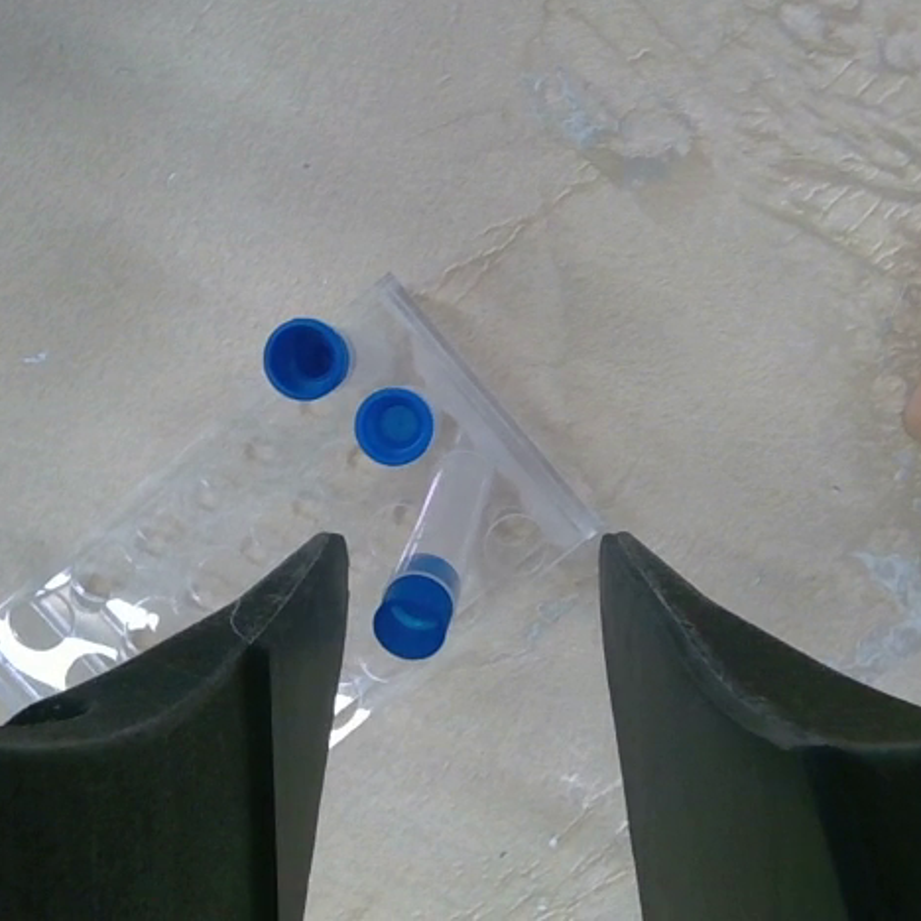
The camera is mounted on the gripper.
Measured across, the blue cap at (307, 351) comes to 1.3 centimeters.
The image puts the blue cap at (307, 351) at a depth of 13.9 centimeters.
